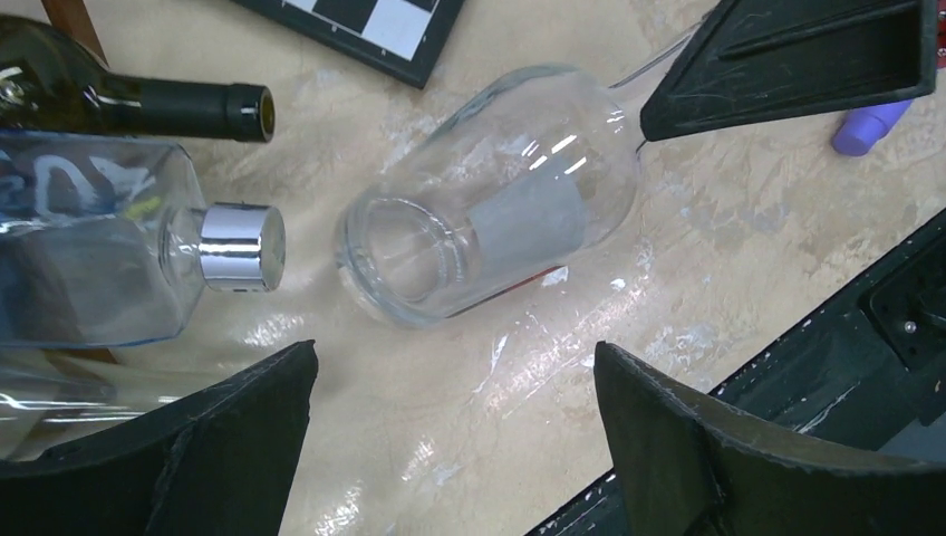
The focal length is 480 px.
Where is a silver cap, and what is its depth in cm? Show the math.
Position in the image: (244, 228)
Endpoints: (240, 291), (244, 205)
Span in pixels = √((244 - 240)² + (291 - 205)²) = 86 px
True span ≈ 3.2 cm
Distance from the camera = focal length · true span / span in pixels = 480 · 3.2 / 86 = 17.9 cm
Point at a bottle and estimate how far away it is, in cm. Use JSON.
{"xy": [116, 242], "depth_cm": 15.5}
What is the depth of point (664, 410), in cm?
9.3
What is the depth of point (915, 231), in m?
0.391
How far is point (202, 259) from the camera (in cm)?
17.0
